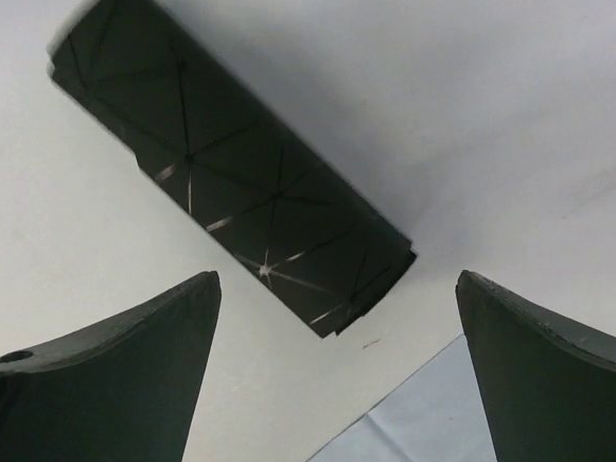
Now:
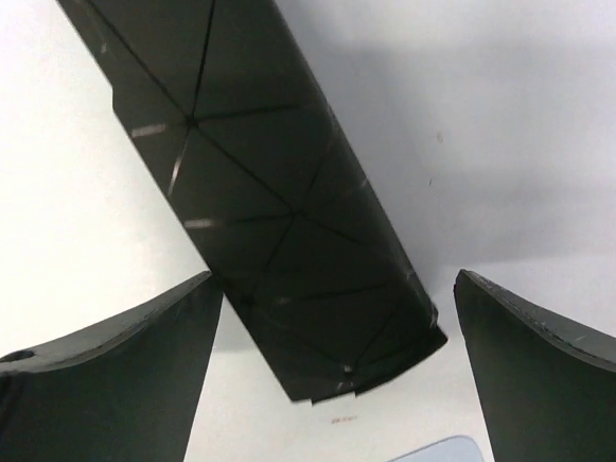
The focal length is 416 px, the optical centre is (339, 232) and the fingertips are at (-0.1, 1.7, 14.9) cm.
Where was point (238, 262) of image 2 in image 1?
[248, 241]
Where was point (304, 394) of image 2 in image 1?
[328, 329]
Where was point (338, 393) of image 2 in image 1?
[352, 319]
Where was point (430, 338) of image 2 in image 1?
[404, 256]
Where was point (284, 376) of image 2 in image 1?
[307, 318]
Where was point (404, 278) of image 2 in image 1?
[370, 222]
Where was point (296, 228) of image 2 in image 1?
[279, 206]
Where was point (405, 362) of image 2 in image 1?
[392, 279]
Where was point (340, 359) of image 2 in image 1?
[341, 291]
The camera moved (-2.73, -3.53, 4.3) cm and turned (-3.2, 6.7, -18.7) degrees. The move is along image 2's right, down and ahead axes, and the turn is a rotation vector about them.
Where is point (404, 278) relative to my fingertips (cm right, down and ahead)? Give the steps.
Same point in image 1: (370, 222)
Lens distortion: small
Without the rotation = (370, 222) rotated by (3.2, -6.7, 18.7) degrees = (327, 202)
Parallax in x = 327 − 404 = -77 px
Pixels from centre = 327 − 339 = -12 px
Depth = (focal length × move right − pixels from centre × move ahead) ÷ parallax = (416 × (-2.73) − (-12) × 4.3) ÷ (-77) = (-1135.68 − (-51.6)) ÷ (-77) = -1084.08 ÷ (-77) = 14.1 cm
Right of the camera = (x − centre x) × depth ÷ focal length = (404 − 339) × 14.1 ÷ 416 = 2.2 cm
Down from the camera = (y − centre y) × depth ÷ focal length = (278 − 232) × 14.1 ÷ 416 = 1.6 cm
From the fingertips = (right, down, depth) − fingertips = (2.2, 1.6, 14.1) − (-0.1, 1.7, 14.9) = (2.3, -0.1, -0.8) cm
Between the fingers? maybe
